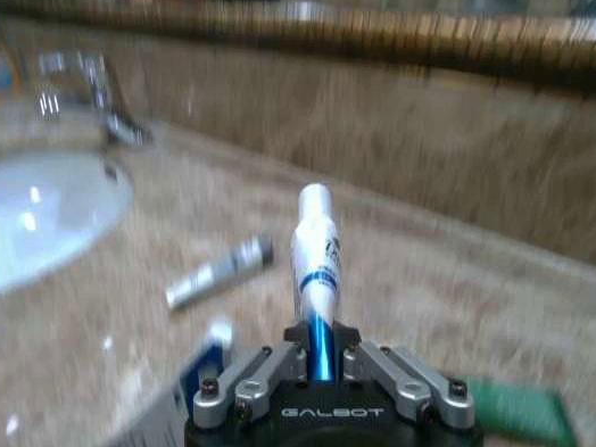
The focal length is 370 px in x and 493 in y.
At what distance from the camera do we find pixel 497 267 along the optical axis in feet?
1.271

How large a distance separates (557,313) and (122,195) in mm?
566

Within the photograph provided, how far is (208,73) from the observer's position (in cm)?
61.8

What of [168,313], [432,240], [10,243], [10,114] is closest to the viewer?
[168,313]

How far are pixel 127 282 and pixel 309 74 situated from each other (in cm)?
30.0

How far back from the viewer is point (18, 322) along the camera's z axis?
0.370m

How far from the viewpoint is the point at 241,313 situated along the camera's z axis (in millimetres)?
362

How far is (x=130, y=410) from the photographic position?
29.4 centimetres

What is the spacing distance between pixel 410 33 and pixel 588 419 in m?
0.306

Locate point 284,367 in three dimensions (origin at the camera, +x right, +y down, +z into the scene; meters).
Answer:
(-0.006, 0.045, 0.156)

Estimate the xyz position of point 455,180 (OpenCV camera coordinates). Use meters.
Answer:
(0.182, -0.037, 0.426)

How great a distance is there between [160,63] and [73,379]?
0.495 m

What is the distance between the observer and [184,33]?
0.624 m

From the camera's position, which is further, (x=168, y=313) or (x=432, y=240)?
(x=432, y=240)

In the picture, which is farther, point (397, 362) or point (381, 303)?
point (381, 303)

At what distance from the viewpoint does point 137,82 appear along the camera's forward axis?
748mm

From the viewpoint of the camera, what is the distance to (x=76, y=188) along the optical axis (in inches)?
26.43

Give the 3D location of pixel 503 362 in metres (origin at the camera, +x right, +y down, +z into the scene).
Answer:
(0.170, 0.086, 0.305)

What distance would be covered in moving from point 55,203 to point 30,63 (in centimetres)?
57.9

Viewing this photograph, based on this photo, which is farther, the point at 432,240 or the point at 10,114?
the point at 10,114

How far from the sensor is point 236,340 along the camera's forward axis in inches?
13.32

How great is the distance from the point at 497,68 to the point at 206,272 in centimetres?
33.2

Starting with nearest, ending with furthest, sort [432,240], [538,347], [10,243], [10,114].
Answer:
[538,347], [432,240], [10,243], [10,114]
